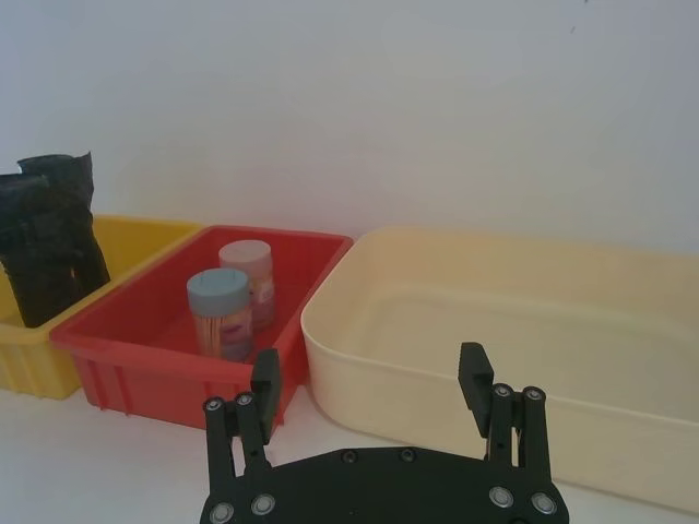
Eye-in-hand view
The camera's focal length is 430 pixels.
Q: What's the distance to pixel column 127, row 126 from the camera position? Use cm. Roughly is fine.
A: about 60 cm
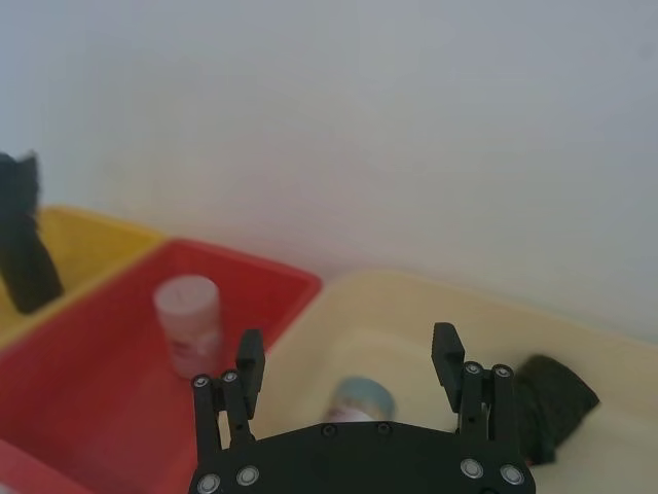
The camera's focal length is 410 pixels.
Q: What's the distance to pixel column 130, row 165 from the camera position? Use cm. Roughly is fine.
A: about 54 cm
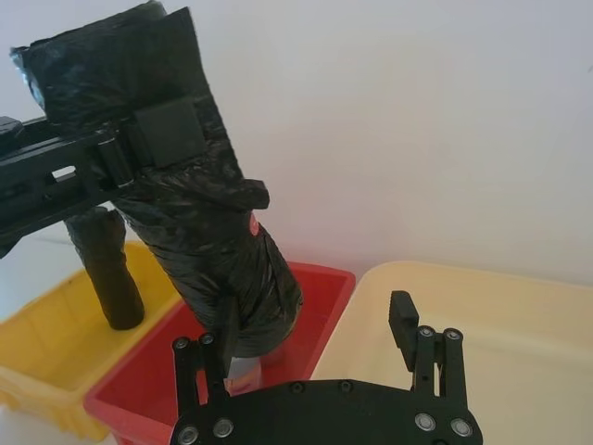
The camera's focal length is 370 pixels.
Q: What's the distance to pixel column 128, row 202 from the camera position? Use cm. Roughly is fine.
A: about 13 cm
